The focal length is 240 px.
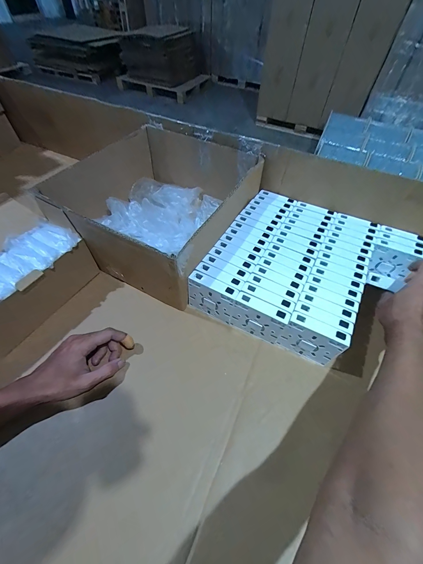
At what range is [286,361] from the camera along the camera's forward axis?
40.5 cm

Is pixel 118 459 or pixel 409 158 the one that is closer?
pixel 118 459

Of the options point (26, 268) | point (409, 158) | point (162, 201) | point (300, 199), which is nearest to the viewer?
point (26, 268)

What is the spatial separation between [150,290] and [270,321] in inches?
8.83

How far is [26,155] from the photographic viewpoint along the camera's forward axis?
0.735 meters

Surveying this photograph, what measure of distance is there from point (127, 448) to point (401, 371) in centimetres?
35.8

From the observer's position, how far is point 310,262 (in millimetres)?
426

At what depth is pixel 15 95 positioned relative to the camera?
2.038ft

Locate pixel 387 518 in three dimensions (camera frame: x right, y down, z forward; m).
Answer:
(0.127, 0.171, 0.173)

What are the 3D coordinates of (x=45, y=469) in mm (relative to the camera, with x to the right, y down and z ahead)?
(-214, 242, 309)

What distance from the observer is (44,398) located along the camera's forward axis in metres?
0.324

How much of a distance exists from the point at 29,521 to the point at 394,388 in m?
0.438

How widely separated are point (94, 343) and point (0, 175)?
2.425ft

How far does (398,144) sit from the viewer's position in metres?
1.980

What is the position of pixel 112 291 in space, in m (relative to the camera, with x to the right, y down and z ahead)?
(-0.193, 0.018, 0.469)

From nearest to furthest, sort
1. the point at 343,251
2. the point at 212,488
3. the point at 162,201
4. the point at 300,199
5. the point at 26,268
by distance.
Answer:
the point at 212,488 < the point at 26,268 < the point at 343,251 < the point at 300,199 < the point at 162,201

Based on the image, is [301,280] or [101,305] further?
[101,305]

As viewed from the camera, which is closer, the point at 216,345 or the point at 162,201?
the point at 216,345

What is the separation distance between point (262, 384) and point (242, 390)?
3.3 centimetres

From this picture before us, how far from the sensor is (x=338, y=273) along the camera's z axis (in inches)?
16.31

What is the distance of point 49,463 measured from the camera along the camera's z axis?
313 mm

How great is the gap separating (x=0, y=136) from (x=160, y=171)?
19.38 inches

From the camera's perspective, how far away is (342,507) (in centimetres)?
19.1
